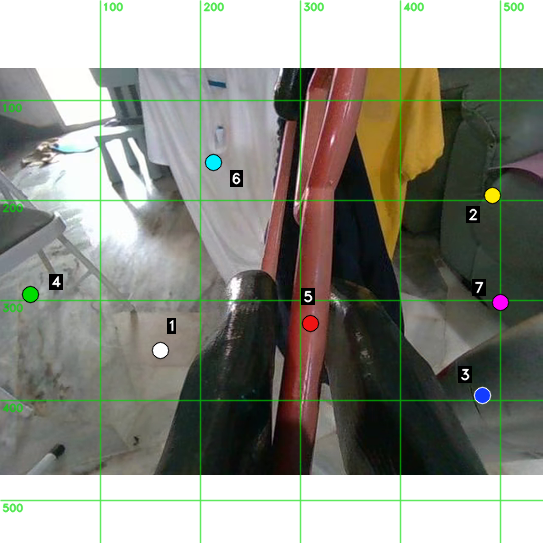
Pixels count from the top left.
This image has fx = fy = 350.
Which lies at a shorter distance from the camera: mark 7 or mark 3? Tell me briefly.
Mark 3 is nearer the lens.

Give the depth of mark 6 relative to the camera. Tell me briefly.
About 74.7cm from the camera.

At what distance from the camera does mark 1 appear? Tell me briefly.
It's 101.8cm away.

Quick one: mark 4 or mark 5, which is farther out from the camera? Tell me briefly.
I think mark 4.

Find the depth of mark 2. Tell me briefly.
It's 81.8cm away.

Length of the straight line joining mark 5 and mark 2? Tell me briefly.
Just about 91.8cm.

